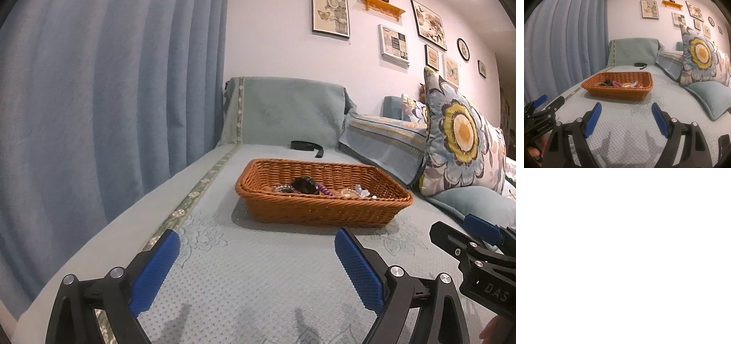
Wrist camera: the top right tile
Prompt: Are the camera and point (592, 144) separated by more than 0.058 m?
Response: yes

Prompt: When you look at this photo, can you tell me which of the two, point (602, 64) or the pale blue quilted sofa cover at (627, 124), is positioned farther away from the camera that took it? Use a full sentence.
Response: Comparing how far point (602, 64) and the pale blue quilted sofa cover at (627, 124) are from the camera, the farther is point (602, 64).

